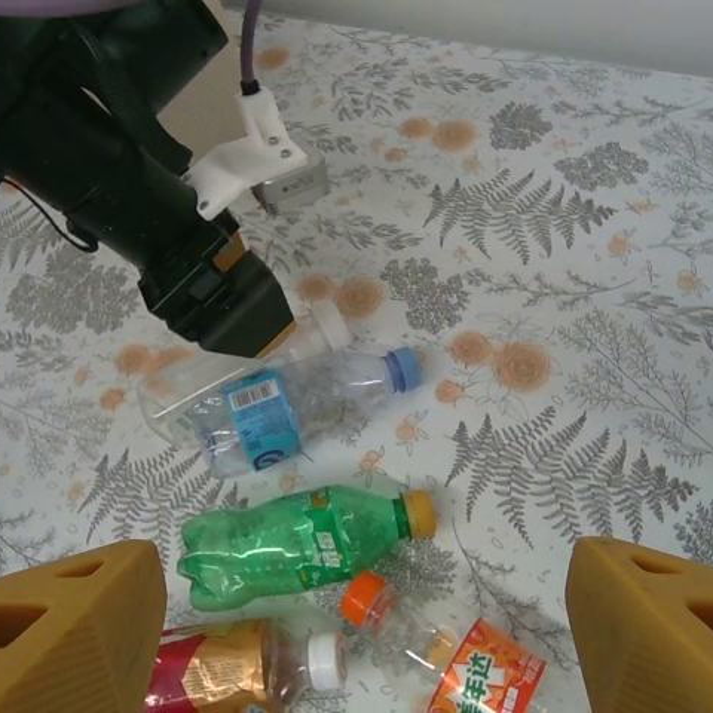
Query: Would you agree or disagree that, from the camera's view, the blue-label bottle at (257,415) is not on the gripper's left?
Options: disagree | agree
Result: disagree
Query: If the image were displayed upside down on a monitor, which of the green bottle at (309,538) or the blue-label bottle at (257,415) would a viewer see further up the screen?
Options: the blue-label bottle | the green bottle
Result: the green bottle
